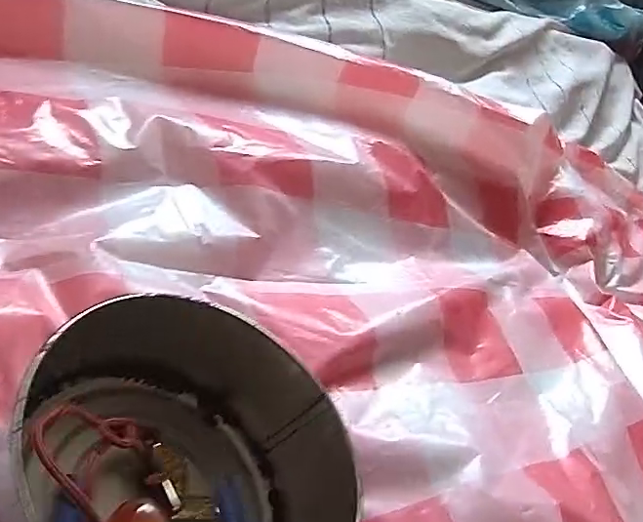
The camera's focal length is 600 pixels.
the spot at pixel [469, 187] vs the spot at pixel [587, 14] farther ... spot at pixel [587, 14]
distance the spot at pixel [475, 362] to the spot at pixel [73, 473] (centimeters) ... 22
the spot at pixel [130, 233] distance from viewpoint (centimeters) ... 23
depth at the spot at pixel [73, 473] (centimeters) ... 15
